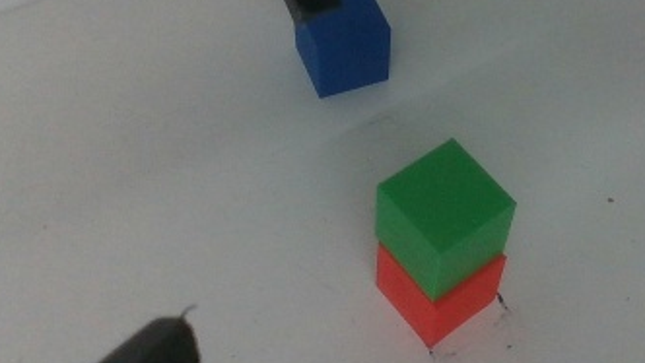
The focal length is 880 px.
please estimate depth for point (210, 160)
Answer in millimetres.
574
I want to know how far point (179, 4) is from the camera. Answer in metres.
0.652
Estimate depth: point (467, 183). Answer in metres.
0.427
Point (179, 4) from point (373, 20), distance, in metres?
0.163
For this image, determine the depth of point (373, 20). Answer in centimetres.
56.2
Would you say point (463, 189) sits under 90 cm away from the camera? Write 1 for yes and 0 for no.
1
